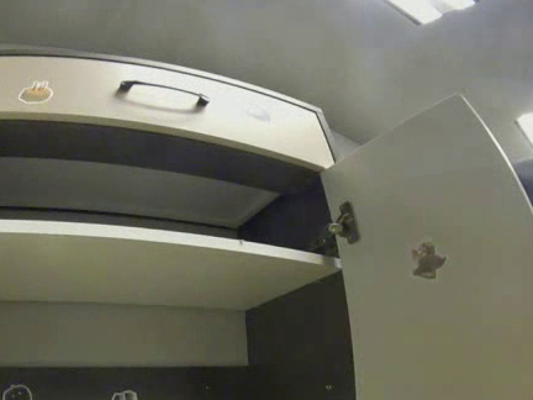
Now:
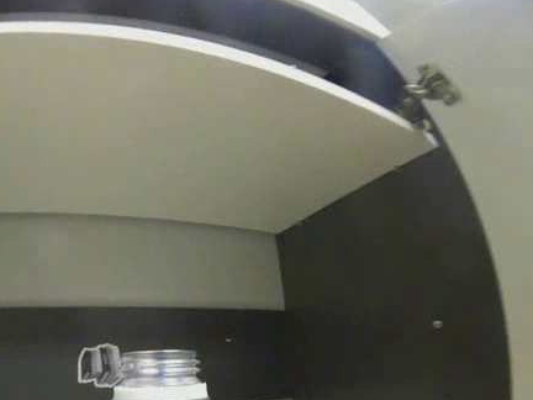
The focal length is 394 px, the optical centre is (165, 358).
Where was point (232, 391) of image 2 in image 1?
out of view
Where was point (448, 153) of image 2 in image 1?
[342, 278]
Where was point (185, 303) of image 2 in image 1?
[179, 363]
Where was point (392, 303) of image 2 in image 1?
[308, 370]
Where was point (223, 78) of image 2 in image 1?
[202, 251]
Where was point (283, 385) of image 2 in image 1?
out of view
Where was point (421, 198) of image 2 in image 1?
[329, 305]
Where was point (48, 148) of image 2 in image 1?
[97, 277]
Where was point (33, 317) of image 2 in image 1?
[83, 373]
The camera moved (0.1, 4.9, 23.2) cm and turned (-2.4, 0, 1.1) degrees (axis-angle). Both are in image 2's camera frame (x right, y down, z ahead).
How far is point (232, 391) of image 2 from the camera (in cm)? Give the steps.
Match in image 1: out of view, so can't triangulate
Depth by eye ≈ 42.8 cm
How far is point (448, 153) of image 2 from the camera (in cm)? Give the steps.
Match in image 1: (342, 278)
Lens distortion: too large to triangulate
Depth by eye ≈ 21.3 cm
